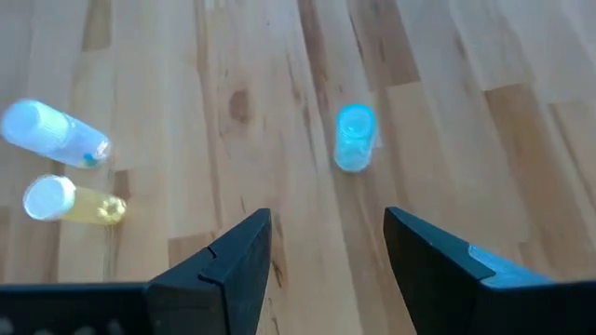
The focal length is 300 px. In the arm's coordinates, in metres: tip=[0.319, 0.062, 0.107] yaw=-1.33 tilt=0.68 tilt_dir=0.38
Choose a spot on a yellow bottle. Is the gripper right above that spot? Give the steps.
Yellow bottle: at (57, 200)
Going straight down, the gripper lands at: (336, 242)
Offset right in the picture ~ -0.165 m
Offset up in the picture ~ 0.019 m
Picture right, in the arm's axes = (cos(yaw), sin(yaw)) = (cos(-1.33), sin(-1.33)) = (0.238, -0.971)
Picture up, in the arm's axes = (-sin(yaw), cos(yaw)) = (0.971, 0.238)
Move = offset right * picture right + offset up * picture up = -0.165 * (0.238, -0.971) + 0.019 * (0.971, 0.238) = (-0.021, 0.165) m
New position = tip + move = (0.319, 0.062) + (-0.021, 0.165) = (0.298, 0.227) m
Length of the move = sqrt((-0.021)**2 + 0.165**2) = 0.166 m
Lined up (within 0.02 m)? 0.166 >= 0.02, so no
